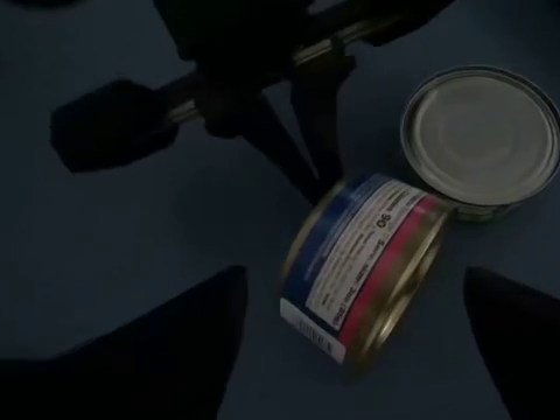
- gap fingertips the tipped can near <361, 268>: 3.1 centimetres.
